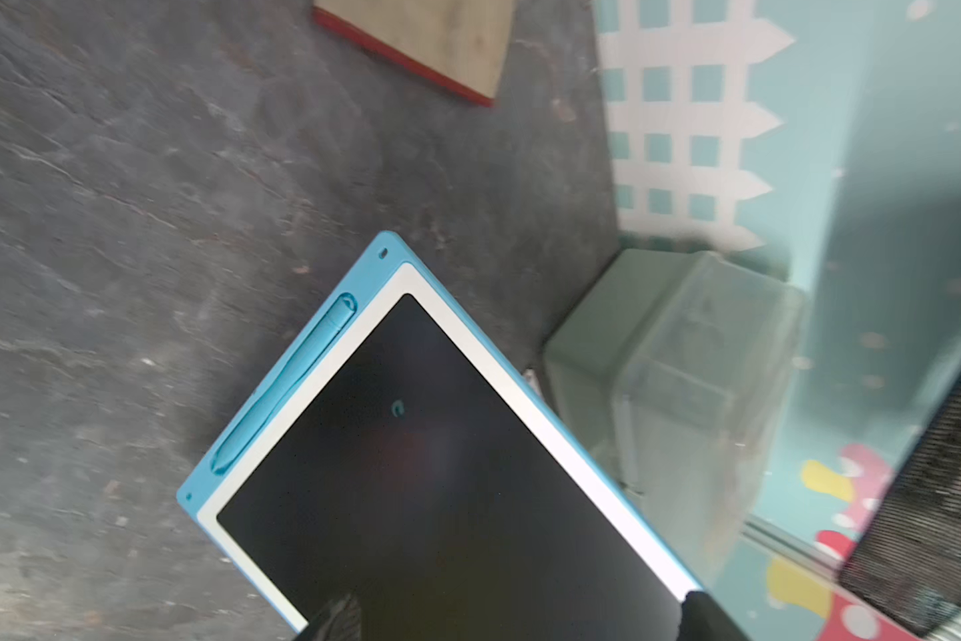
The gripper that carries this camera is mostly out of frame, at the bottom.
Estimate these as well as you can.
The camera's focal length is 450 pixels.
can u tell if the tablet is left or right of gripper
left
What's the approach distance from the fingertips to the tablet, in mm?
109
